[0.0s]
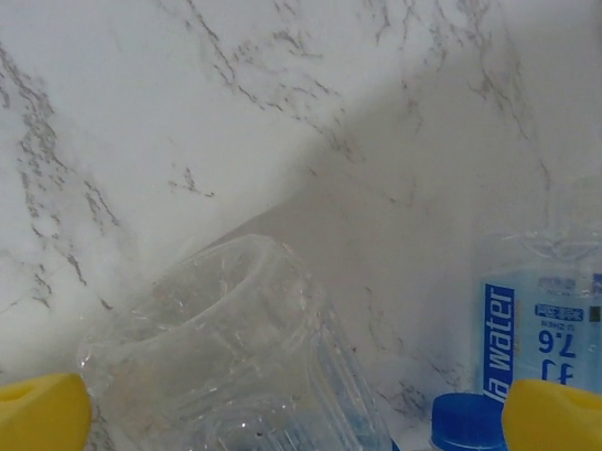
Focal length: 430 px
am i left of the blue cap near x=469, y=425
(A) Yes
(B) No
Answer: (A)
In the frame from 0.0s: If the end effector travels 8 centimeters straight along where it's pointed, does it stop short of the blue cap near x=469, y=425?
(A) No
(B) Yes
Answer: (A)
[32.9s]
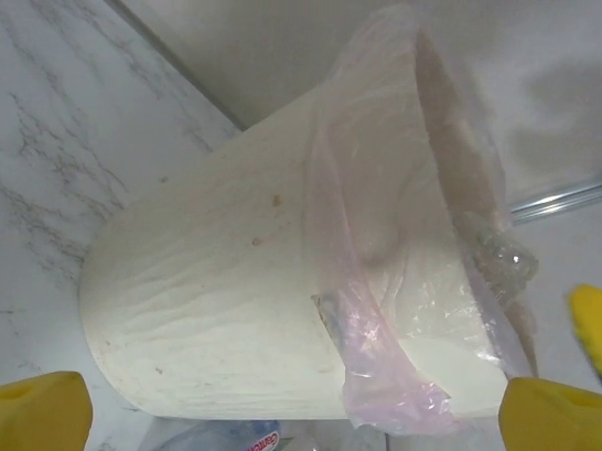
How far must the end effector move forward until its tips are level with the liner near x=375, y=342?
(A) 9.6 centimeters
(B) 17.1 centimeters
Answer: (A)
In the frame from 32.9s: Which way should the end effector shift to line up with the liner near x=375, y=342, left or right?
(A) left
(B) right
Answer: (B)
